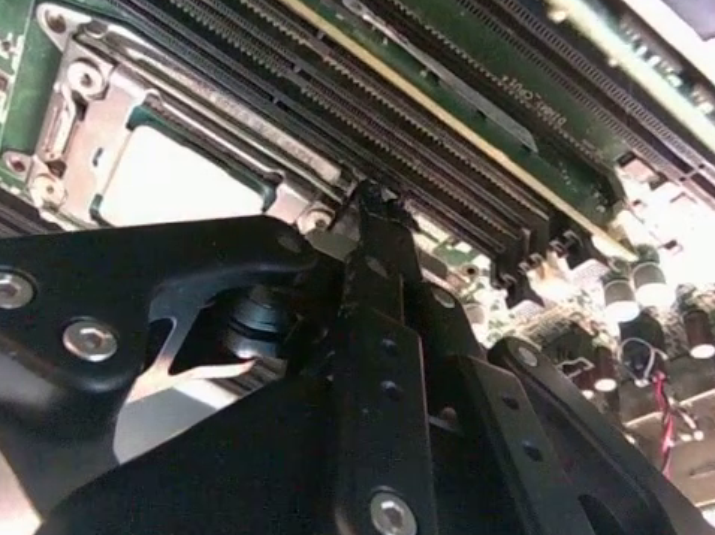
Any cpu in view? Return a boolean.
Answer:
true
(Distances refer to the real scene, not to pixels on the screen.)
Please determine how far apart the point at column 442, row 517 and the point at column 620, row 472 are.
Answer:
~37 millimetres
i need the depth for the point at column 675, row 271
Answer:
~158 millimetres
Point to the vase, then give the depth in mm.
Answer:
No vase in view, so I can't say.
